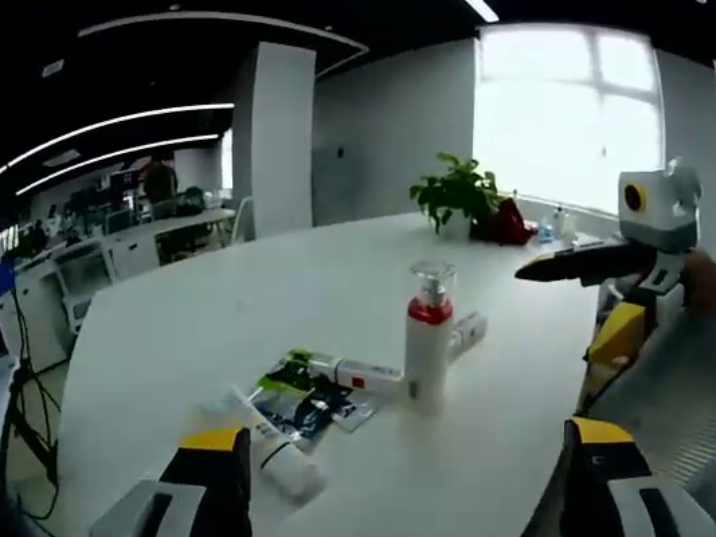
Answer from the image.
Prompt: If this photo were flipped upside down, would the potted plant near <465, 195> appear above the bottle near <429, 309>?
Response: no

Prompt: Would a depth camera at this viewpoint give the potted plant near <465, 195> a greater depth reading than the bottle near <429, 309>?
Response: yes

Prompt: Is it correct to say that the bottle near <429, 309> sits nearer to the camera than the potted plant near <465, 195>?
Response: yes

